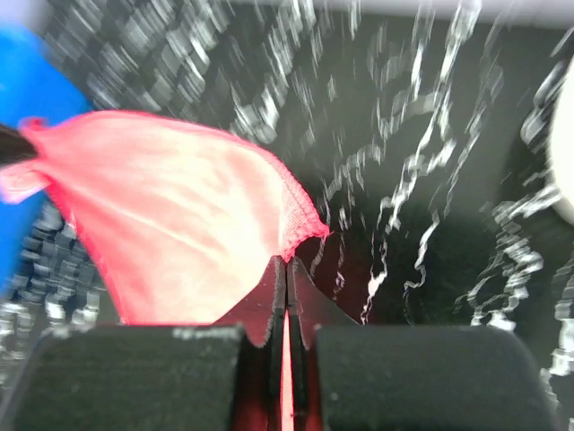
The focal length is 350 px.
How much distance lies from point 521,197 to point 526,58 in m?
0.16

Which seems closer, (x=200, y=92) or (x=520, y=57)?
(x=520, y=57)

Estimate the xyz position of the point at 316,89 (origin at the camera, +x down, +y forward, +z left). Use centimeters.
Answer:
(-16.7, 45.0, -3.3)

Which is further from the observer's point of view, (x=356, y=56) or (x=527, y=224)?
(x=356, y=56)

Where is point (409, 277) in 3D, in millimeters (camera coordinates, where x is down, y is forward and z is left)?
(61, 369, -125)

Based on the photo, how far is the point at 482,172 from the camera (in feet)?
1.22

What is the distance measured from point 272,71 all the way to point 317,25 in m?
0.09

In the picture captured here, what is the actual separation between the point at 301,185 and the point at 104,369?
399 millimetres

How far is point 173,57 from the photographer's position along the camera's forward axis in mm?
532

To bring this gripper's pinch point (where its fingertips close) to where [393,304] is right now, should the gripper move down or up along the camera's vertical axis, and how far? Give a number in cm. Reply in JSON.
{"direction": "down", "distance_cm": 7.0}

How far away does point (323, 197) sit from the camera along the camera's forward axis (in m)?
0.41

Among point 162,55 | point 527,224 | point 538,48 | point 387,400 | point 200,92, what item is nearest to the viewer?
point 387,400

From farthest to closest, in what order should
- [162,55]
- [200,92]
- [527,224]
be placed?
[162,55] → [200,92] → [527,224]

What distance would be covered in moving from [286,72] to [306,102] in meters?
0.06

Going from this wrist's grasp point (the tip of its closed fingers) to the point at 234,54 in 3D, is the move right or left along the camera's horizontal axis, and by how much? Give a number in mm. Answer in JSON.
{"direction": "left", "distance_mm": 78}

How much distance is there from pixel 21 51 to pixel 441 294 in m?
0.58

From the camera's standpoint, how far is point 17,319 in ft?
1.65

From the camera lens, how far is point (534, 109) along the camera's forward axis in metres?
0.37

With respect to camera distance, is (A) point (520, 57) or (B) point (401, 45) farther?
(B) point (401, 45)

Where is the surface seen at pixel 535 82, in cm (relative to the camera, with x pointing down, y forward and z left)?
(-14.9, 37.7, -26.7)

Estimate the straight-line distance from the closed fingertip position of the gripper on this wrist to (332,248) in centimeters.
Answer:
25.4

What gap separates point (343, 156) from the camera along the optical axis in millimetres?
420

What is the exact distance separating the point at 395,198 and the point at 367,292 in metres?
0.11

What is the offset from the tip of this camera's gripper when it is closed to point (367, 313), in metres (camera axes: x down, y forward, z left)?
(0.081, 0.223, -0.083)

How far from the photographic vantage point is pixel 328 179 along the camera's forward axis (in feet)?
1.37

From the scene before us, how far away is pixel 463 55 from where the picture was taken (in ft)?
1.33

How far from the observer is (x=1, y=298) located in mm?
520
